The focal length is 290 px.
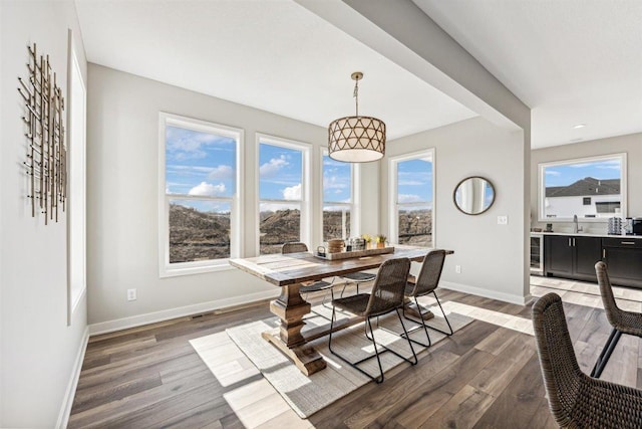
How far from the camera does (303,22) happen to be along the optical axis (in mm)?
2248

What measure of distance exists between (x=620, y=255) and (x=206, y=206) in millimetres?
6462

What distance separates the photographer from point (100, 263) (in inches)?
113

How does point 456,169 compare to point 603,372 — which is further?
point 456,169

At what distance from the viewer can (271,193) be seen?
427 centimetres

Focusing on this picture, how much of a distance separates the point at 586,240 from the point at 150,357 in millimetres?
6597

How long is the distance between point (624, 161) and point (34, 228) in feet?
25.0

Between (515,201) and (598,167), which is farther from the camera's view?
(598,167)

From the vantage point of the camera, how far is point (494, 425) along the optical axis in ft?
5.46

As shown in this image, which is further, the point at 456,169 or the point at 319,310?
the point at 456,169

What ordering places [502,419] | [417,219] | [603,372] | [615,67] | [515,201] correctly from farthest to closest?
1. [417,219]
2. [515,201]
3. [615,67]
4. [603,372]
5. [502,419]

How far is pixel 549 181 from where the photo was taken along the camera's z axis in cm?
595

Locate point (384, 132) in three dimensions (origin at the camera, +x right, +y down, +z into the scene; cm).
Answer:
(66, -85, 296)

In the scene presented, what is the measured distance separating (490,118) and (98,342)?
470 centimetres

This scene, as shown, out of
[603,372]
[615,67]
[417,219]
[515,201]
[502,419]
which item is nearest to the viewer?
[502,419]

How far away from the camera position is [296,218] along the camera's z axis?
459 cm

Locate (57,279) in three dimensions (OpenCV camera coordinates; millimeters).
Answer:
(-1503, 372, 1643)

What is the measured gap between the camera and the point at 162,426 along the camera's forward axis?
5.45 feet

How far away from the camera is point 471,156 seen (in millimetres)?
4414

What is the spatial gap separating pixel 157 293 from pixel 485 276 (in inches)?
172

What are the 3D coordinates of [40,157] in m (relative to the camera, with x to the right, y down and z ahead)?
(-1.32, -0.27, 1.35)

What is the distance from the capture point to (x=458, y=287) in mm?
4547

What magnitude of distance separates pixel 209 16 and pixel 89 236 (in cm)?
231
